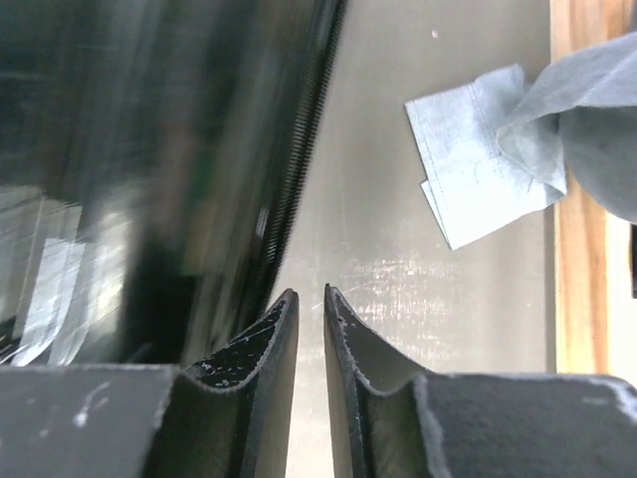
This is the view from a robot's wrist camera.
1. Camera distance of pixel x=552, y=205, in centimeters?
29.9cm
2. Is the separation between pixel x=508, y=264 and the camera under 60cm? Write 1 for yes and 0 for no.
1
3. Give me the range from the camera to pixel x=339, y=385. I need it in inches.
2.7in
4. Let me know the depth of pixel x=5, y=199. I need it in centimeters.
21.7cm
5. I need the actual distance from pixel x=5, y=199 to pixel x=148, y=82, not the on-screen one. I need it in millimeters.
104mm
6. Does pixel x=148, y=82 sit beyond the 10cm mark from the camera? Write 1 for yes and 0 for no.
1
